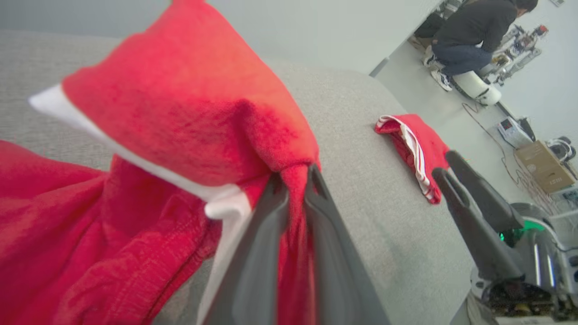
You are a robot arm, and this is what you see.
farther of the spot at pixel (47, 280) and the person @ (469, 40): the person @ (469, 40)
the spot at pixel (435, 121) depth value: 1.7 m
distance from camera to the spot at pixel (428, 63): 2.4 m
